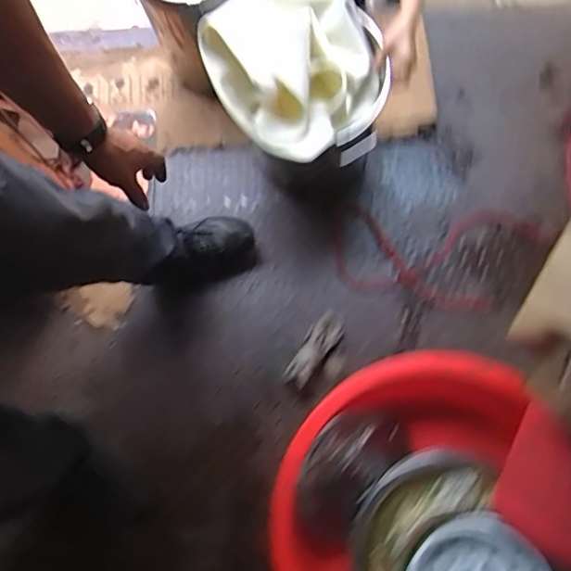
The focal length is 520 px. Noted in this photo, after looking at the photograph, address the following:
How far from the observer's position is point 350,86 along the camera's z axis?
1.021m

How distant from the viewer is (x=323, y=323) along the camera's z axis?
3.712 feet

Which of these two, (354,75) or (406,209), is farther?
(406,209)

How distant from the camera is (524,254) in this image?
1196mm

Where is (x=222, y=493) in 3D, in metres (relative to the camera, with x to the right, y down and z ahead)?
(-0.134, 0.446, 1.111)

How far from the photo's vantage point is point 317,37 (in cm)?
101.4

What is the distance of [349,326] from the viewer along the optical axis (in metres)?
1.178

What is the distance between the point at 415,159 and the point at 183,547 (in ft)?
3.370

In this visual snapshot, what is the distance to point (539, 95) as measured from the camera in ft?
4.359

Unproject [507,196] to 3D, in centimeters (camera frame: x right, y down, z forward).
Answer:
(55.0, -21.9, 128.6)

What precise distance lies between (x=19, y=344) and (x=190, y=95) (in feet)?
2.400

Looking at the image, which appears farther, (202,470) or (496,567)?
(202,470)

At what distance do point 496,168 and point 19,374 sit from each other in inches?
48.14

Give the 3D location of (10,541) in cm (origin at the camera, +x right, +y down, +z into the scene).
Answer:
(-54.4, 50.7, 102.6)

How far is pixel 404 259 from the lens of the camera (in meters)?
1.229

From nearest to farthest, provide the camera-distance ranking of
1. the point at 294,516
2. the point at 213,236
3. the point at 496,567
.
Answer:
the point at 496,567 → the point at 294,516 → the point at 213,236

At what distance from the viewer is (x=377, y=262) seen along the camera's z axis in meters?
1.200

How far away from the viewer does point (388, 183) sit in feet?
4.217

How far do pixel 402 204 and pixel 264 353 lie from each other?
1.592 ft

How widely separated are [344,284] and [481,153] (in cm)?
50.8

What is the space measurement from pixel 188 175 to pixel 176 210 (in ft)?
0.324

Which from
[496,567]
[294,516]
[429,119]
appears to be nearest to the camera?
[496,567]

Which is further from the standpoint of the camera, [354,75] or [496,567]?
[354,75]
